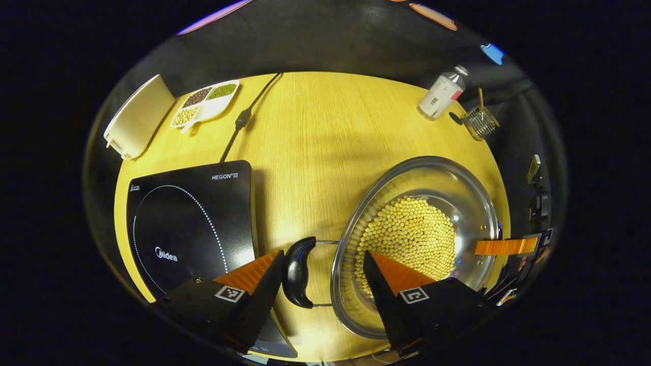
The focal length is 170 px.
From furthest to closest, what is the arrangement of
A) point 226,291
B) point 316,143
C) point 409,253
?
1. point 316,143
2. point 409,253
3. point 226,291

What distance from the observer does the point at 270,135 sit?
0.23 m

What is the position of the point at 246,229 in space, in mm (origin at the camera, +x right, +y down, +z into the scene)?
(-76, 46, 138)

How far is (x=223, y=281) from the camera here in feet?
0.24

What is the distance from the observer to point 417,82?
1.062 feet

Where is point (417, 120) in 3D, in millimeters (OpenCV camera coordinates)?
(199, -164, 286)

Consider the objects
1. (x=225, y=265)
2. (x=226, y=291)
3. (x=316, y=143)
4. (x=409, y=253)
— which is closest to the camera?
(x=226, y=291)

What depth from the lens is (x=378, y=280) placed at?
0.09 meters

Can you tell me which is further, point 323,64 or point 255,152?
point 323,64

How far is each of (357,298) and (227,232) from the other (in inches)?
6.77

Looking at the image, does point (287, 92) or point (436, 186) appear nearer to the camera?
point (436, 186)

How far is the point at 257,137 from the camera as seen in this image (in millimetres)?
225

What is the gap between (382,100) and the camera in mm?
293

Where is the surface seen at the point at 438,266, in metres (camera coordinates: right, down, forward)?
(0.168, 0.137, 0.172)

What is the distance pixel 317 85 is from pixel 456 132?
37.1 centimetres

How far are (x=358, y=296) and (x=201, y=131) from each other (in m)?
0.39

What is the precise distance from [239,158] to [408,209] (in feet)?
0.83

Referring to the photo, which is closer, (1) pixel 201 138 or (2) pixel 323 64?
(1) pixel 201 138

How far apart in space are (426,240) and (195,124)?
465 millimetres

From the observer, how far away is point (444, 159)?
162 millimetres

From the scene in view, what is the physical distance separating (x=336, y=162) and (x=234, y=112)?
22.4 centimetres

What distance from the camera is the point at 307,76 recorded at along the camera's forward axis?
298 millimetres

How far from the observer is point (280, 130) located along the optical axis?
9.23 inches
